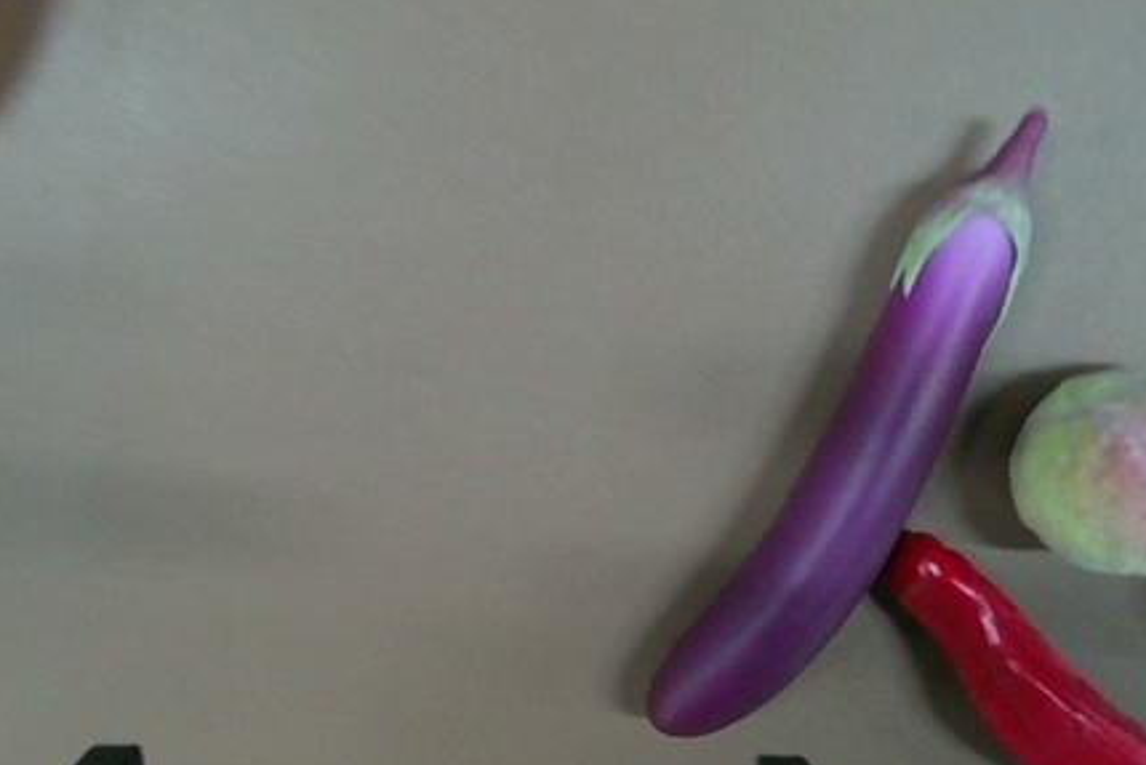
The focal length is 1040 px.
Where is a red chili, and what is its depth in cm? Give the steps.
Location: (1054, 721)
Edge pixels: (984, 719), (1052, 648)
Size in the image = √((1052 − 984)² + (719 − 648)²) = 98 px
Physical size ≈ 3.6 cm
Depth = focal length × physical size / size in the image = 1040 × 3.6 / 98 = 38.2 cm
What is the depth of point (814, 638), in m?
0.365
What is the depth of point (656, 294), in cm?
37.7
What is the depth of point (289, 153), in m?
0.369
